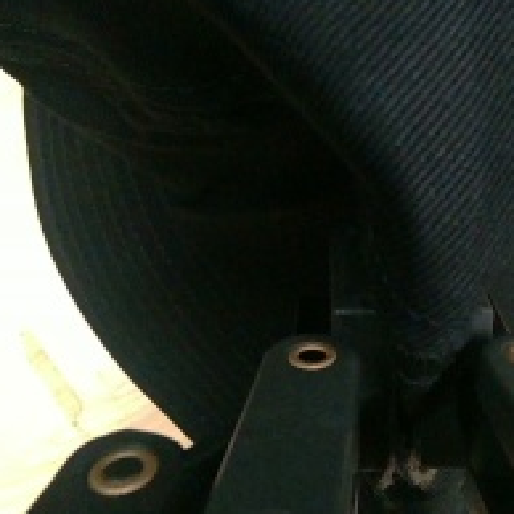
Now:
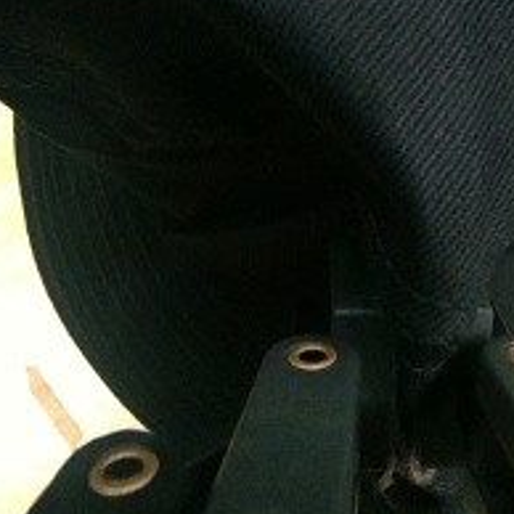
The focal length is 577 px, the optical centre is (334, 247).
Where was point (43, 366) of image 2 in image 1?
[39, 332]
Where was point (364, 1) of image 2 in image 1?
moved
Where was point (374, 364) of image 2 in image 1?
moved
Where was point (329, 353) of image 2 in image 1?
on the gripper
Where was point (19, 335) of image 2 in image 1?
[13, 296]
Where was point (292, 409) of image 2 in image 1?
on the gripper
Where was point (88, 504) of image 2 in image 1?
on the gripper
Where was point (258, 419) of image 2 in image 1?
on the gripper
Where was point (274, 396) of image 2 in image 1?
on the gripper
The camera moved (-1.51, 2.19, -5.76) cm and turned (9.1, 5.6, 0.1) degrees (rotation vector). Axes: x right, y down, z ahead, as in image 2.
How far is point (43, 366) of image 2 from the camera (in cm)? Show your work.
In image 1: (39, 332)
Lens distortion: small
Corrected for the turn = (39, 332) rotated by (-9.1, -5.6, -0.1) degrees = (-49, 438)
Shift in x = -49 - 43 = -92 px
Pixels from centre = -49 - 334 = -383 px
Depth = (focal length × move right - pixels from centre × move ahead) / shift = (577 × (-1.51) - (-383) × (-5.76)) / (-92) = (-871.27 - 2206.08) / (-92) = -3077.35 / (-92) = 33.4 cm
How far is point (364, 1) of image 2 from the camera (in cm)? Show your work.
In image 1: it moved, so can't triangulate
Estimated depth ≈ 6.2 cm
